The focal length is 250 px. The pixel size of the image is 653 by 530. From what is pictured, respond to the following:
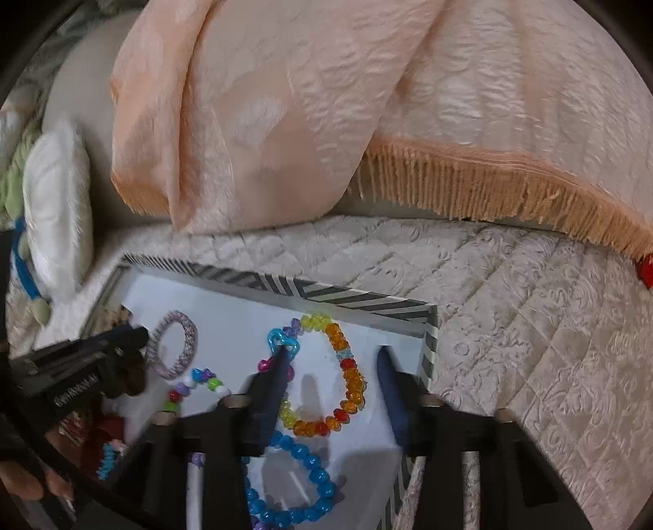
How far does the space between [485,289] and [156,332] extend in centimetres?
27.5

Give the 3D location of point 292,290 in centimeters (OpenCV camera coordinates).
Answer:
(-2.3, 0.1, 15.6)

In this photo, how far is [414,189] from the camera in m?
0.164

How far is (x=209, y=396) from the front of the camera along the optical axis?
0.152 metres

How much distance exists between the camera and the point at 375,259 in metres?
0.192

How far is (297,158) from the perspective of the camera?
164 millimetres

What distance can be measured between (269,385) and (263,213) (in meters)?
0.171

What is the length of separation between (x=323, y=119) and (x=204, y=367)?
190mm

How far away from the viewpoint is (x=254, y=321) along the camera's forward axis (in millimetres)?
178

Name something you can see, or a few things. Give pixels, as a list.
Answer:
- rainbow bead bracelet (347, 379)
- blue bead bracelet (294, 489)
- blue heart bead (281, 340)

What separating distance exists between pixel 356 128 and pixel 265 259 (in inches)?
5.36

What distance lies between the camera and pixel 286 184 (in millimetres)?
187

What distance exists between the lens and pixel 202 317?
19.1cm

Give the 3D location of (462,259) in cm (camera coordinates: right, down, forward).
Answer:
(10.2, -2.3, 17.3)

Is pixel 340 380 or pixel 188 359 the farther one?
pixel 188 359

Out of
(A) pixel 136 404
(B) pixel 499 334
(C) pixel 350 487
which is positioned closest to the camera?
(C) pixel 350 487

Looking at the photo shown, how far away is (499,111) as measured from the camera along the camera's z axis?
97mm

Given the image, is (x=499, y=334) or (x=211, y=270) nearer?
(x=499, y=334)
